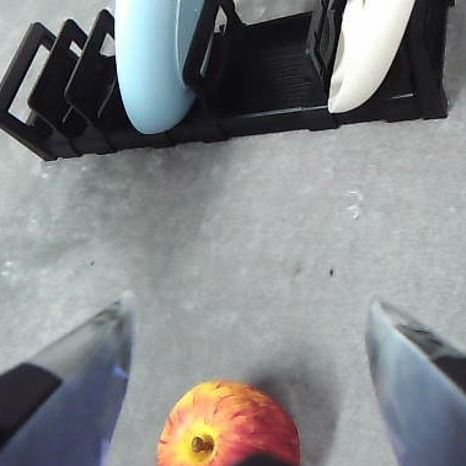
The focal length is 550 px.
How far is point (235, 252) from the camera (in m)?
0.408
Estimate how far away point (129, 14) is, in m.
0.334
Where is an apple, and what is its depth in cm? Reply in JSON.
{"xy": [224, 422], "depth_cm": 28.0}
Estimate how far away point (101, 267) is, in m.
0.463
